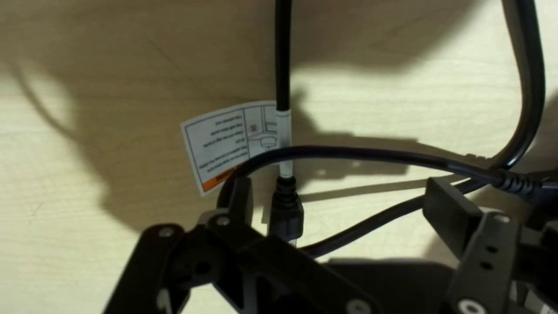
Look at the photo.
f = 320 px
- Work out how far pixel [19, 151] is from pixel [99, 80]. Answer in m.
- Roughly 0.080 m in a straight line.
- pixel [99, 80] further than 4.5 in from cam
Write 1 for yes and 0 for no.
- 1
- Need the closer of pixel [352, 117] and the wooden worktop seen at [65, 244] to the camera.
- The closer one is pixel [352, 117].
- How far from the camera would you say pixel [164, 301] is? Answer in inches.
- 3.2 in, roughly.
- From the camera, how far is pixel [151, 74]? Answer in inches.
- That's 7.0 in.
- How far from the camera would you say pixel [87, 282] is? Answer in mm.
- Pixel [87, 282] sits about 278 mm away.
